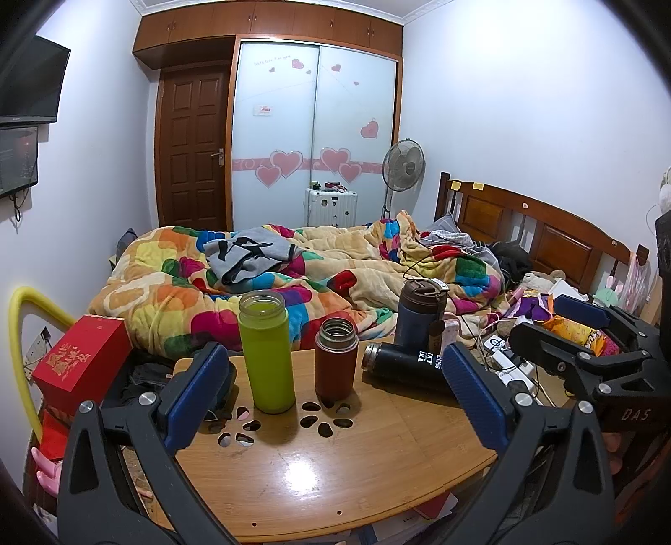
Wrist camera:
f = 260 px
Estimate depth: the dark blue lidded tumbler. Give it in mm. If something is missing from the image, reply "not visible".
397 mm
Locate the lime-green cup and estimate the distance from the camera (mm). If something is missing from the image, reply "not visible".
<266, 351>, 288 mm
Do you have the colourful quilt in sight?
yes
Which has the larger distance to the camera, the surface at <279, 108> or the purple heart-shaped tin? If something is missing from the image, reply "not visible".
not visible
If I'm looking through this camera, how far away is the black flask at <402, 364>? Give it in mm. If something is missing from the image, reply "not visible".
382 mm
